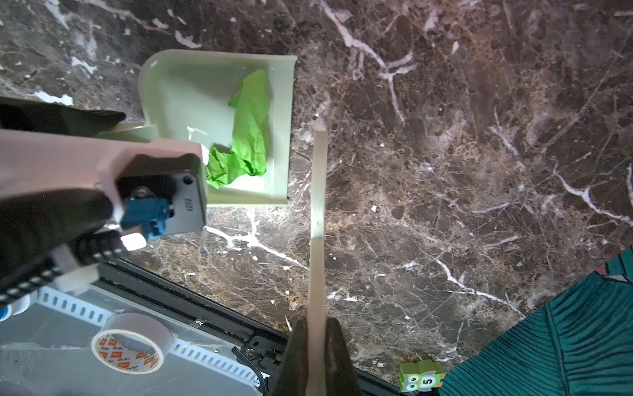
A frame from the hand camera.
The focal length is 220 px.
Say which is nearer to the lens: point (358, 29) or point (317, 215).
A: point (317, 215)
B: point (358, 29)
A

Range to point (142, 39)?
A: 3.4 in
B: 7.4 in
B

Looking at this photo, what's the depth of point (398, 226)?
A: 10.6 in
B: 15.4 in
A

